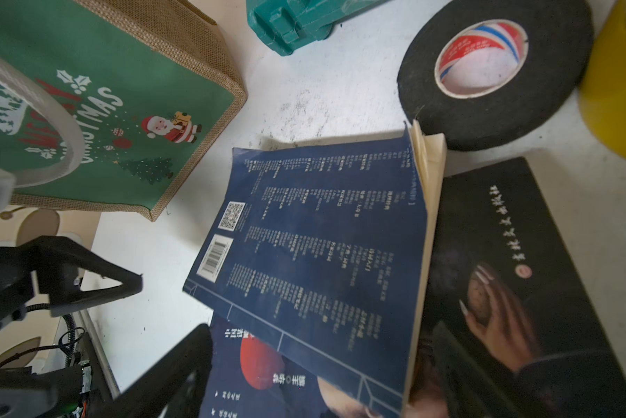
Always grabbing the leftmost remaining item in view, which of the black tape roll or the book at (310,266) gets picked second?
The black tape roll

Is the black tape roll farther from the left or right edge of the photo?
Left

